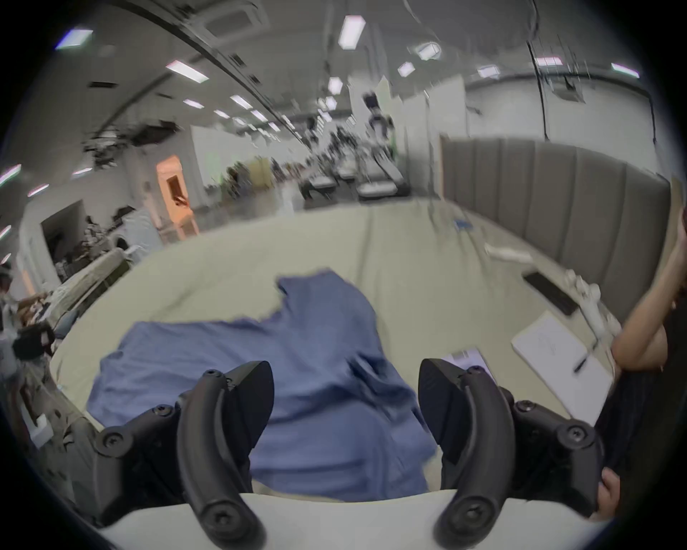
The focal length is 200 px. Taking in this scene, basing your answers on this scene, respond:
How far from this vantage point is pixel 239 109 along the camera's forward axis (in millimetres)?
5392

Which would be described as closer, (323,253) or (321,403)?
(321,403)

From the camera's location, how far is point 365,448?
16.0cm

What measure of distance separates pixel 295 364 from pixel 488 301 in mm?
364

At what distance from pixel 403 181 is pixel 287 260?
2410 millimetres

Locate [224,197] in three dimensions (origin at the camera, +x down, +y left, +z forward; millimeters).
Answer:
(-2764, 4209, 6069)

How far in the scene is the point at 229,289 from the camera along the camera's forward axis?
46.4cm

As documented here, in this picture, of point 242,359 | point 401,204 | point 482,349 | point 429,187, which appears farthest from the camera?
point 429,187

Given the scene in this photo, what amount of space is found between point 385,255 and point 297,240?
1.044 feet

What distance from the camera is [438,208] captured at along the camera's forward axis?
2.848ft

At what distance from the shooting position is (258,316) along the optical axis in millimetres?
370

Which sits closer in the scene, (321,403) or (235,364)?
(321,403)

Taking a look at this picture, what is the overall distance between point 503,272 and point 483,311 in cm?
17.4

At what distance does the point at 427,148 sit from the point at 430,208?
2829 millimetres

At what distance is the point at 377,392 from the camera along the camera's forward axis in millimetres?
209

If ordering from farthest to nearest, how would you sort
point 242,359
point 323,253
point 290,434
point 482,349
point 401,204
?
point 401,204 > point 323,253 > point 242,359 > point 482,349 > point 290,434

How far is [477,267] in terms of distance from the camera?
1.403 ft

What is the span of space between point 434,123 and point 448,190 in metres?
2.485

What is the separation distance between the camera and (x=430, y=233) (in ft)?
2.047

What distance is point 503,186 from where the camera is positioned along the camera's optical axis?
54.3 cm

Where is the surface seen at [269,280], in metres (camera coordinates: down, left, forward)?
(0.013, 0.180, 0.479)

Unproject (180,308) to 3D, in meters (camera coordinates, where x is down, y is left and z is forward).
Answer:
(0.084, 0.414, 0.408)

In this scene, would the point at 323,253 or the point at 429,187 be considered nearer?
the point at 323,253
